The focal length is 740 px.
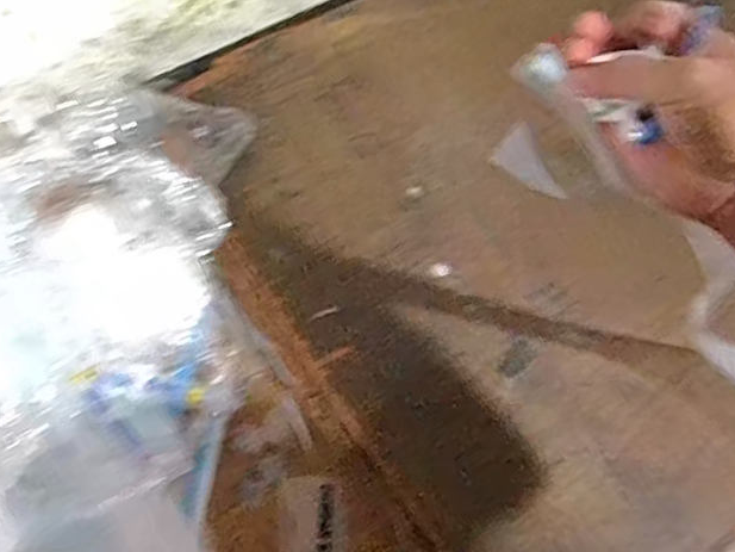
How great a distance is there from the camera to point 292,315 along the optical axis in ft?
2.11

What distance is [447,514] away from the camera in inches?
23.19

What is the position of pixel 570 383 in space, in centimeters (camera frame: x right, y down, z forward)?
(17.1, 9.1, 63.5)

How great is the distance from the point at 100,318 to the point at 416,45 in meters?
0.42

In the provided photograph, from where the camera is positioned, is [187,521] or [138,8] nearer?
[187,521]

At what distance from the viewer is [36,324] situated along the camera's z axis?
0.64 meters

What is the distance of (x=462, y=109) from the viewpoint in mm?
752

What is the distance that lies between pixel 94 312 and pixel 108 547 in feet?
0.67

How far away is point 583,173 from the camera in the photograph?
0.70 meters

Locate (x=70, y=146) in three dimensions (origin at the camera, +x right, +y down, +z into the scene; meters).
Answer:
(-0.269, -0.117, 0.660)

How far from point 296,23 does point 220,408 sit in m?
0.43

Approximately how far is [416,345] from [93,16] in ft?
1.36

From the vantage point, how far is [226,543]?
0.59 m

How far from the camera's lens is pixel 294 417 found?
64.0 cm

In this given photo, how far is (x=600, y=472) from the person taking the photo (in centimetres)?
61.3

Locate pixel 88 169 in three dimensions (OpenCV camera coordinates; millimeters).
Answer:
(-254, -96, 664)

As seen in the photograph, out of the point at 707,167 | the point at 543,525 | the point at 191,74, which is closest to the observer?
the point at 707,167

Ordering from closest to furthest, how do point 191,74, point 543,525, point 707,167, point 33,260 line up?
point 707,167 → point 543,525 → point 33,260 → point 191,74

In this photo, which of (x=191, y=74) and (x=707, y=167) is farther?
(x=191, y=74)

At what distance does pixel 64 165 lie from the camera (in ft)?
2.17

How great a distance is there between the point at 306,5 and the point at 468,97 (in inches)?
8.99

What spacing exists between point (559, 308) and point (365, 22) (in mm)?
368
